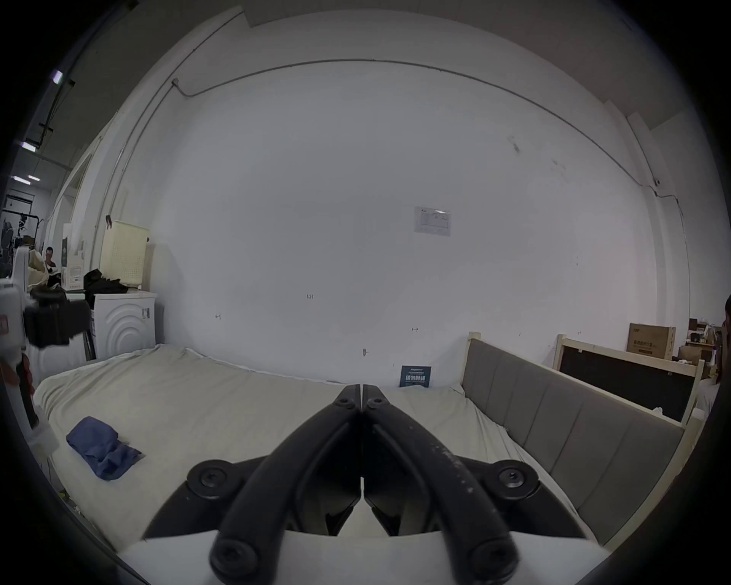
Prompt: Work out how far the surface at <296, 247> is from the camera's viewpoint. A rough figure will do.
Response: 1.2 metres

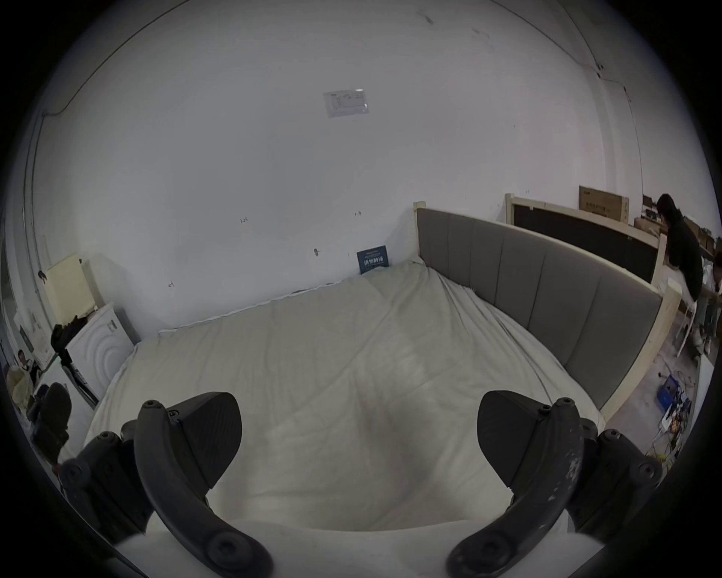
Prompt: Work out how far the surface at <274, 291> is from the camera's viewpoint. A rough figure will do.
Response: 1.2 metres

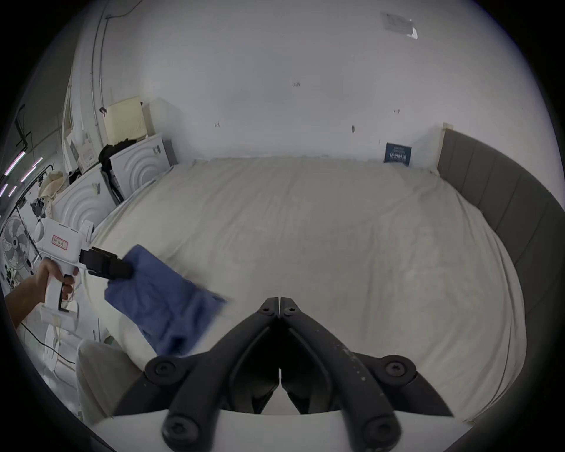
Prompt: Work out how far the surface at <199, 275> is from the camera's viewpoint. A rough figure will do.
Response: 0.3 metres

